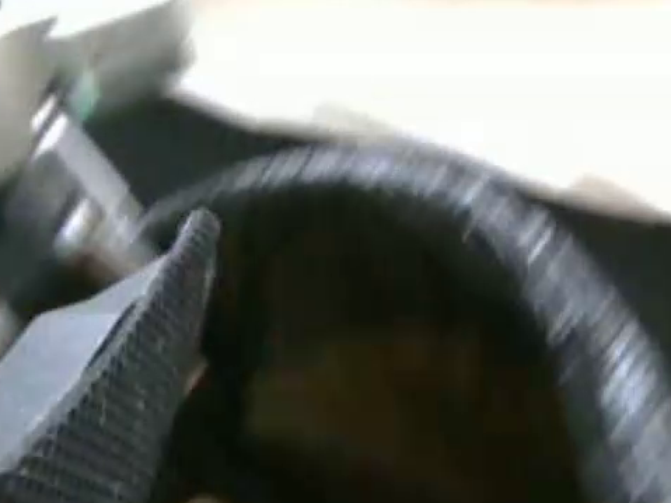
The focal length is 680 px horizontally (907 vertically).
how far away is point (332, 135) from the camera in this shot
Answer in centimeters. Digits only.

47.6

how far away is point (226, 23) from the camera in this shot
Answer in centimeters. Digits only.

47.3

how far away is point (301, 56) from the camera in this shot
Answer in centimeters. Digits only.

46.8

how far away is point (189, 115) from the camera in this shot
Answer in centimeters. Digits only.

50.7

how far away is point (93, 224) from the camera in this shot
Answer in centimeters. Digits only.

23.0

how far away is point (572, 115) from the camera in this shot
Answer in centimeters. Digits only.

43.4

